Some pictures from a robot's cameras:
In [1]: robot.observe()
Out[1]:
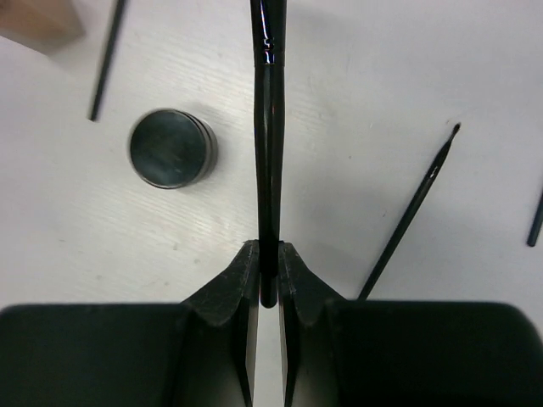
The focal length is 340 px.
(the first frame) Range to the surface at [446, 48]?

~19.8 cm

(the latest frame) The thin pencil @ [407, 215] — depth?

~21.0 cm

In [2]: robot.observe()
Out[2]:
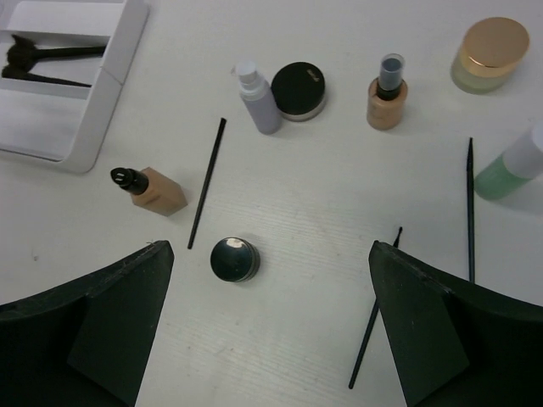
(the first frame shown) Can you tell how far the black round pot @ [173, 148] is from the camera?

~18.3 cm

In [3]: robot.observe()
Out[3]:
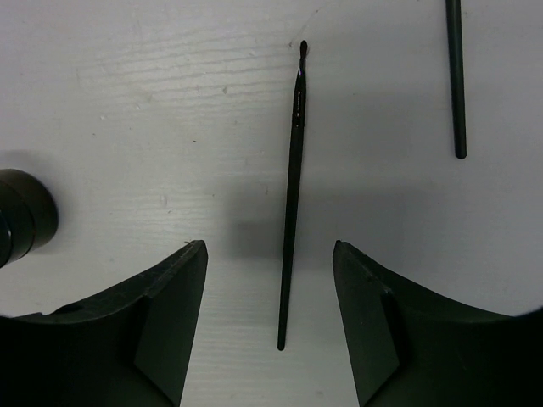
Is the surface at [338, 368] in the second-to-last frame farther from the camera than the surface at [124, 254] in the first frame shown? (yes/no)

Yes

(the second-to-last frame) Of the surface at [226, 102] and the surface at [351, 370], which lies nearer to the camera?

The surface at [351, 370]

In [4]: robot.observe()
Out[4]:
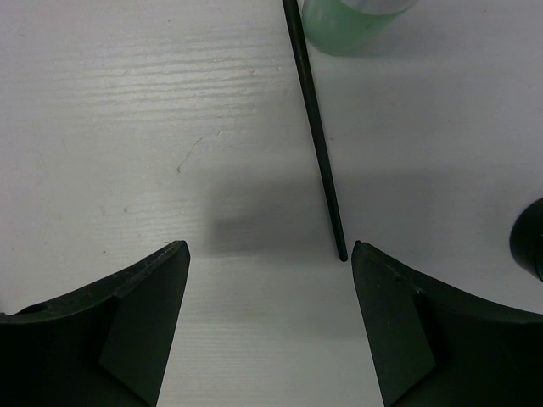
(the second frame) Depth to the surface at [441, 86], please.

~35.9 cm

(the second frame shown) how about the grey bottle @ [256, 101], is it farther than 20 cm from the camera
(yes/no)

Yes

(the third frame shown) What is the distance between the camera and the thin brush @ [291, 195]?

~16.5 cm

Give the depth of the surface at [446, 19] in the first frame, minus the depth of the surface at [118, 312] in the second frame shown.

9.6 cm

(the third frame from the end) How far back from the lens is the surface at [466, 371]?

~7.5 cm

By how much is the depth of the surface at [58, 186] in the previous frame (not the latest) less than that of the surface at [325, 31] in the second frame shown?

23.5 cm

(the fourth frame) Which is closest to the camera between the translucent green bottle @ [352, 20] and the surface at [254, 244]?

The translucent green bottle @ [352, 20]

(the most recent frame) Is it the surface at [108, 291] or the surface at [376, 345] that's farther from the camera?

The surface at [376, 345]

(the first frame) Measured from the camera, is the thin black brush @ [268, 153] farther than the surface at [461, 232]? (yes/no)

No

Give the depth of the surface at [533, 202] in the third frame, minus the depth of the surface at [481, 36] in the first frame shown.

-3.4 cm

